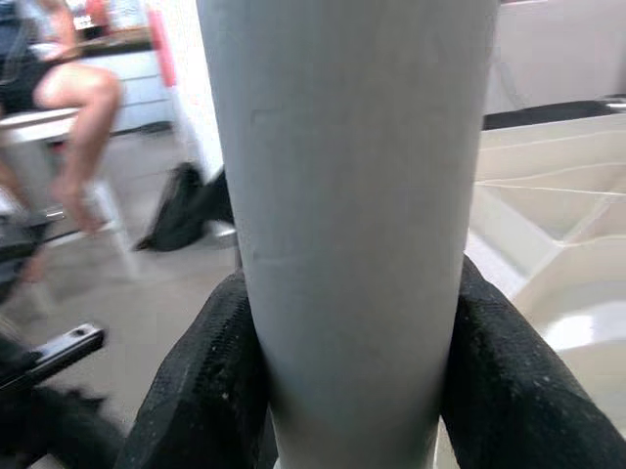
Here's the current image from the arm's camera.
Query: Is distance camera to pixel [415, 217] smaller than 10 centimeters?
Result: yes
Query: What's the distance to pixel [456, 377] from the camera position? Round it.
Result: 7 centimeters
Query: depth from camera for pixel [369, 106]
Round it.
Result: 5 centimeters
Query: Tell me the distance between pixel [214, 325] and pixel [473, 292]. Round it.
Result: 5 centimeters
